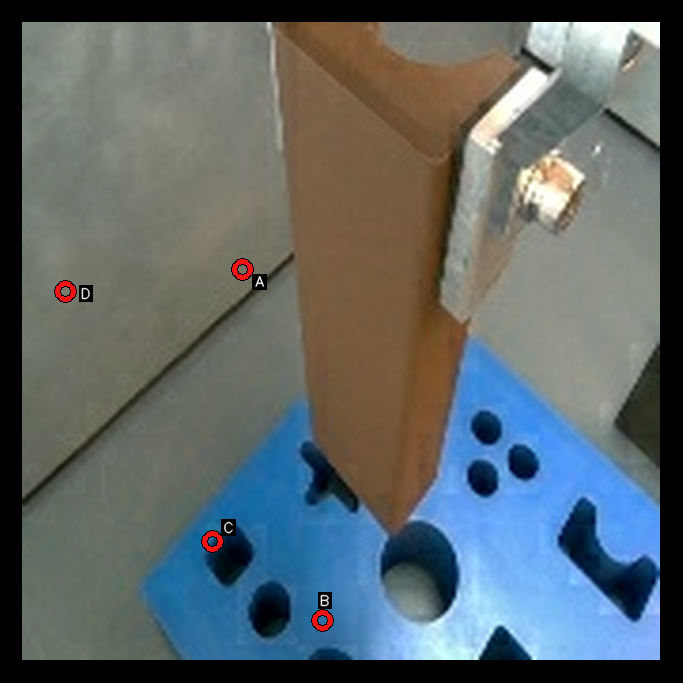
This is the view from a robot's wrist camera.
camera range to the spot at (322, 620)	31.5 cm.
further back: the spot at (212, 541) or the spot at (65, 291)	The spot at (65, 291).
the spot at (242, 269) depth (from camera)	46.1 cm.
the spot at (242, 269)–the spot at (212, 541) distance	17.9 cm.
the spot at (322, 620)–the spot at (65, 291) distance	23.1 cm.
